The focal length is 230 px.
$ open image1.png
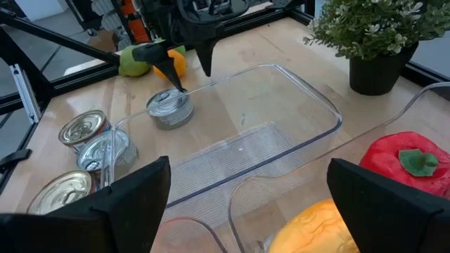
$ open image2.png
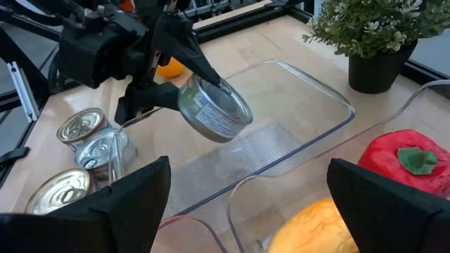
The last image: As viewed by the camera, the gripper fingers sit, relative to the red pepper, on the left.
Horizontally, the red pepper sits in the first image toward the right.
